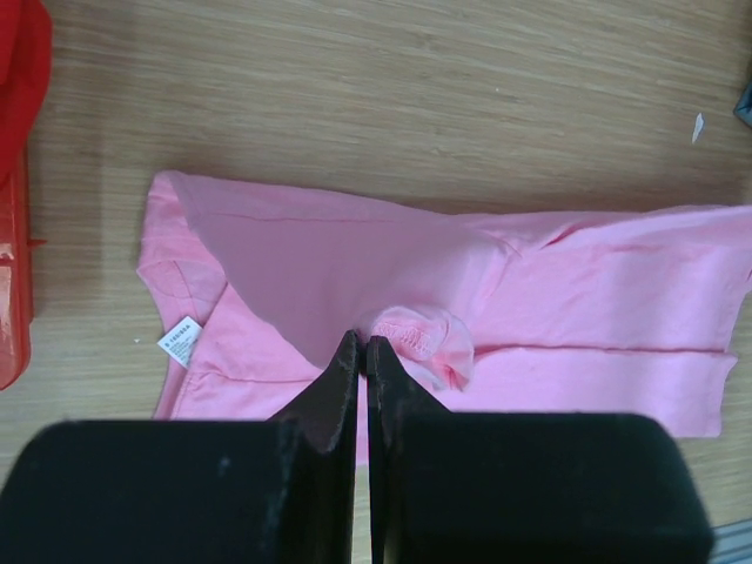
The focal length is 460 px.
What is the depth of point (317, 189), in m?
0.349
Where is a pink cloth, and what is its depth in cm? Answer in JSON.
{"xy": [568, 310], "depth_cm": 46.0}
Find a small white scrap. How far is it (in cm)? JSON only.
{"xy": [698, 120], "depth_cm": 46.3}
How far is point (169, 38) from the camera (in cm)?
29.9
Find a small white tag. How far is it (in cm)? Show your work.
Position in the image: (179, 343)
Opposite edges: (172, 355), (200, 327)
Span in the image = √((200 − 172)² + (355 − 327)²) = 40 px
Physical span ≈ 2.9 cm
Distance = focal length × physical span ÷ span in the image = 460 × 2.9 ÷ 40 = 33.4 cm
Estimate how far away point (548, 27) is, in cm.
38.6
